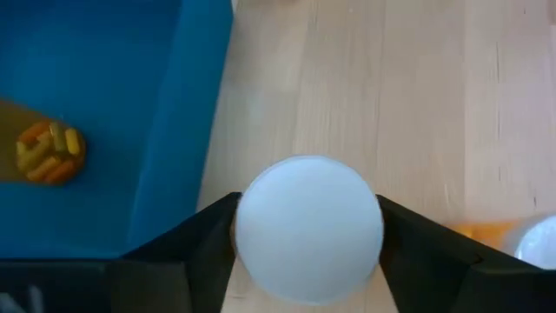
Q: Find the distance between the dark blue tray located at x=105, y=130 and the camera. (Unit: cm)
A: The dark blue tray located at x=105, y=130 sits about 17.1 centimetres away.
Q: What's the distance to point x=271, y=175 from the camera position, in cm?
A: I'd say 8.7 centimetres.
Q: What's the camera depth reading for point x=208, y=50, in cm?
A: Approximately 13.8 centimetres.
